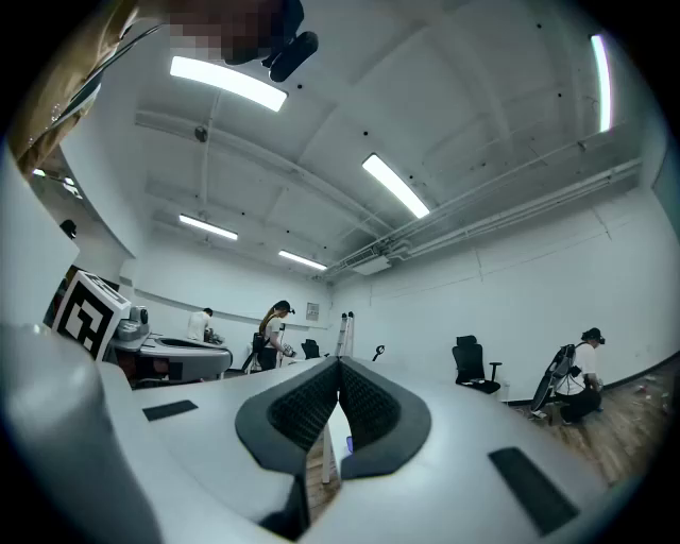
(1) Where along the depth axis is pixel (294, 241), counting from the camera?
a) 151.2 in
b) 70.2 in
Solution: a
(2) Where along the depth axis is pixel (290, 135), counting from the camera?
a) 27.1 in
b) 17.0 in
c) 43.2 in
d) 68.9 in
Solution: d
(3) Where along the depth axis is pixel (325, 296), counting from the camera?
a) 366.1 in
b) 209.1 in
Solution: b
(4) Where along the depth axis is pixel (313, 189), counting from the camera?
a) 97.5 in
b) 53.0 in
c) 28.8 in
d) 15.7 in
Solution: a
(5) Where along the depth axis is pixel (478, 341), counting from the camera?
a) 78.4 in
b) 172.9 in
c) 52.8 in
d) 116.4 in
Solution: a
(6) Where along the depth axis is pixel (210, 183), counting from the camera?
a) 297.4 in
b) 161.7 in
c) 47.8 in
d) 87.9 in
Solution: d
